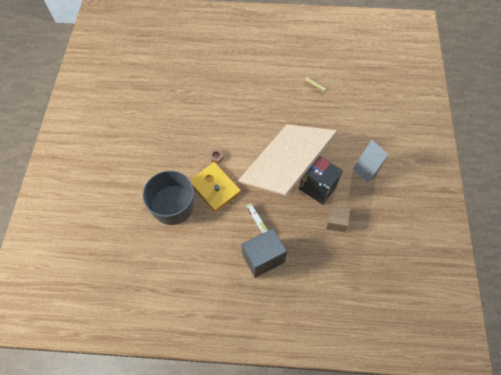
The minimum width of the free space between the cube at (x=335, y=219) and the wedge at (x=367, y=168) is 8 cm.
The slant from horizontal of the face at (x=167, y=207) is 0°.
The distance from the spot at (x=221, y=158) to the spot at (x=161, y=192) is 14 cm.
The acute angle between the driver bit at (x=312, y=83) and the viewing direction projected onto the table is 50°.
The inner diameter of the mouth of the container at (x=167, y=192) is 9 cm.
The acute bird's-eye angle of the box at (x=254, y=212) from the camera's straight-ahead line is 29°.
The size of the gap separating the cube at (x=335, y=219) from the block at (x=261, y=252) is 10 cm.
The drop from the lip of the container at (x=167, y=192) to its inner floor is 5 cm.
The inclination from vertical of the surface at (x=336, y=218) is 90°.
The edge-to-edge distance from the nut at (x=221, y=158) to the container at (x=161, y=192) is 8 cm.
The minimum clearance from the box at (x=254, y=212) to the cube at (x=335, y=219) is 11 cm.
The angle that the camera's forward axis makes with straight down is 26°.
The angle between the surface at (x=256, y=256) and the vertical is 90°.
